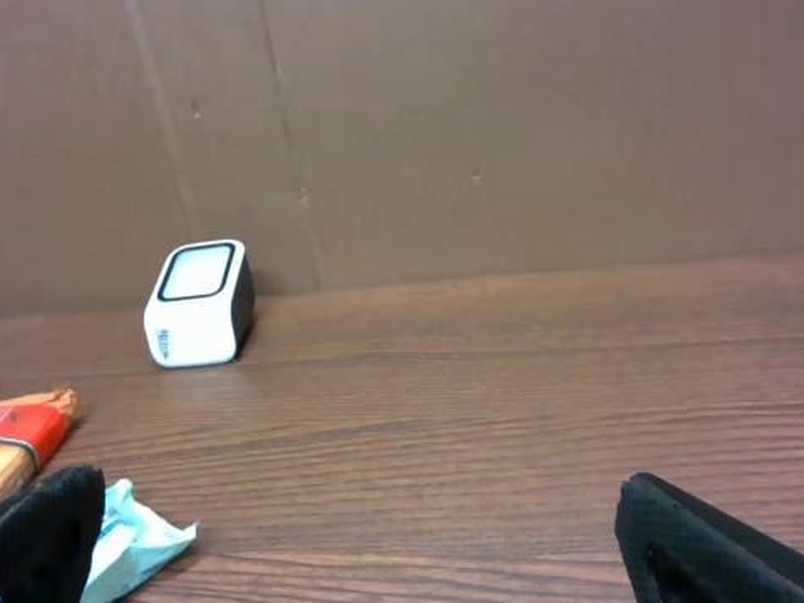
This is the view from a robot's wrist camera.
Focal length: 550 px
vertical error from the tool axis to the teal packet, wrist view (meters): 0.177 down
axial distance tip to the teal packet (meters): 0.145
the teal packet L/R of the fingertips: left
